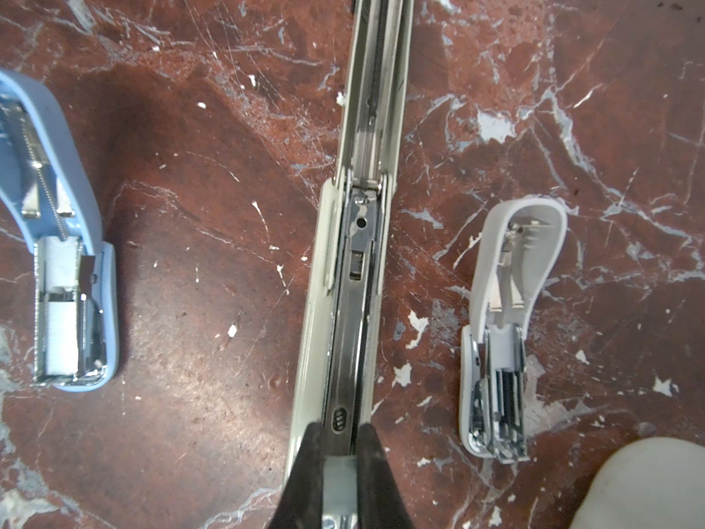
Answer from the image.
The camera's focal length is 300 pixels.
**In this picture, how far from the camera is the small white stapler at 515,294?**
0.133 metres

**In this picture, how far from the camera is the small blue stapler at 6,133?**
0.095 metres

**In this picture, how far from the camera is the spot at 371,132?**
0.122 metres

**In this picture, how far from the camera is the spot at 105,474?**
0.124 metres

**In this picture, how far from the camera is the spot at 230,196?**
0.135 metres

